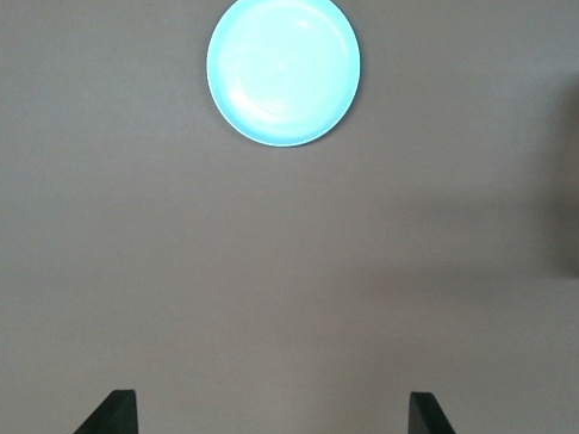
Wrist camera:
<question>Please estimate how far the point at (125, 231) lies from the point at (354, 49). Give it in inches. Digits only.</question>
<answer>14.9</answer>
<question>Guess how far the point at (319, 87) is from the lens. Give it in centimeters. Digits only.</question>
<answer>57.4</answer>
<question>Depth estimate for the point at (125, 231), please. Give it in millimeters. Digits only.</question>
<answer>630</answer>
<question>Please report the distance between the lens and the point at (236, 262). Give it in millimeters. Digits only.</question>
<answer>623</answer>
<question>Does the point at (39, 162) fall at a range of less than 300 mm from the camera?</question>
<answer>no</answer>
